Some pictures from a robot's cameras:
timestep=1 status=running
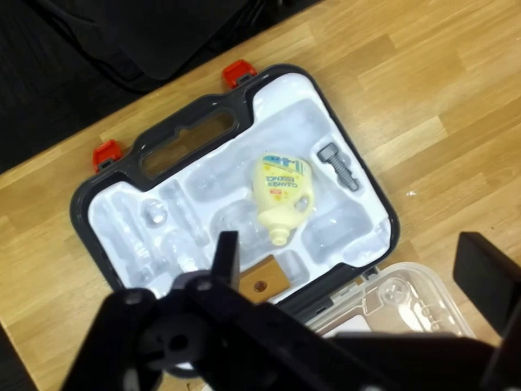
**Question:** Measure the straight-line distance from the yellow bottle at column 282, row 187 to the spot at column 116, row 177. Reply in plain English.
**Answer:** The distance is about 0.163m.

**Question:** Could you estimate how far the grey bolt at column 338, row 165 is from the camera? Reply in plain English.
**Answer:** Looks like 0.402m.

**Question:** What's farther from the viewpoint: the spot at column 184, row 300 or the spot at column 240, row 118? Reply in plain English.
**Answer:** The spot at column 240, row 118, by depth.

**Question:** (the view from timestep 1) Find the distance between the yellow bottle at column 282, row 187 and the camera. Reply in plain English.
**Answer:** Close to 0.371m.

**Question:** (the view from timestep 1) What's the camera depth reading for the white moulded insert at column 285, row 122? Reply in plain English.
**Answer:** Maybe 0.397m.

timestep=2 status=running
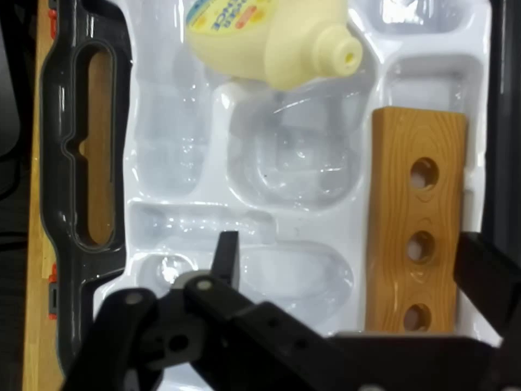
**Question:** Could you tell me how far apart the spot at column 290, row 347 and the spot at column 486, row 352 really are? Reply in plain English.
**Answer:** Close to 0.044m.

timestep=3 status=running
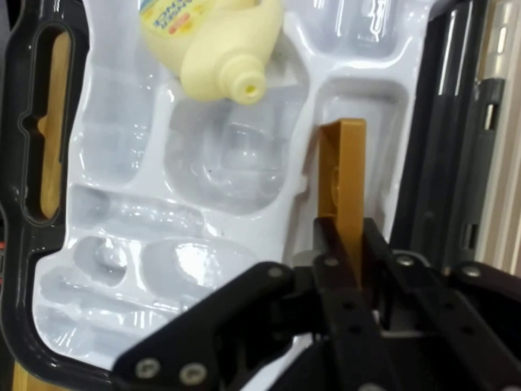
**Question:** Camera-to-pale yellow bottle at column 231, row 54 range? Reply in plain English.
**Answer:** 0.144m.

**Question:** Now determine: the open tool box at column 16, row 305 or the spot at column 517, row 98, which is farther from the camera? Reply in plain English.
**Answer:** I'd go with the open tool box at column 16, row 305.

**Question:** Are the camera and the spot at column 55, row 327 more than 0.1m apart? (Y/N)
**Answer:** Y

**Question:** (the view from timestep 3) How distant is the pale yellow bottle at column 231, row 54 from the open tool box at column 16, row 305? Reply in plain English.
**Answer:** Around 0.181m.

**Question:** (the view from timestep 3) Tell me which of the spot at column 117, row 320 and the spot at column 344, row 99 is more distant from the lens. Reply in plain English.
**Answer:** The spot at column 117, row 320, it's more distant.

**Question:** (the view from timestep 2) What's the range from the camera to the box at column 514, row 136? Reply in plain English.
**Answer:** The depth is 0.164m.

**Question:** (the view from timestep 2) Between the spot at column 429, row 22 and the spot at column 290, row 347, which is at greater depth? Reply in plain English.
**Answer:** The farther one is the spot at column 429, row 22.

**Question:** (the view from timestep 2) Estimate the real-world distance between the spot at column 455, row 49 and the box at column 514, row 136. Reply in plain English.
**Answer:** Close to 0.044m.

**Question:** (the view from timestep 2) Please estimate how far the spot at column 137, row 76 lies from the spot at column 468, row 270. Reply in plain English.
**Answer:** They're about 0.165m apart.

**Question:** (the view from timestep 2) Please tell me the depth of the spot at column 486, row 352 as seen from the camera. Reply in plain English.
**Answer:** Around 0.087m.

